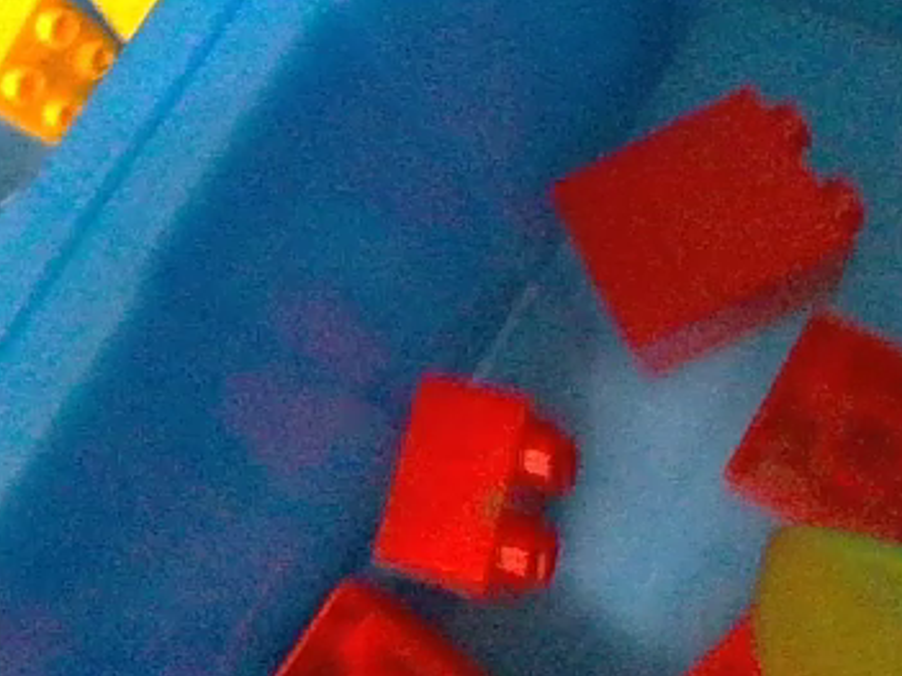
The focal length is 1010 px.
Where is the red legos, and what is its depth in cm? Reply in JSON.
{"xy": [710, 212], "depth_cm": 16.7}
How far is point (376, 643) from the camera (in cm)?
17.2
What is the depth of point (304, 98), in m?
0.115
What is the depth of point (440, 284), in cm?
16.8
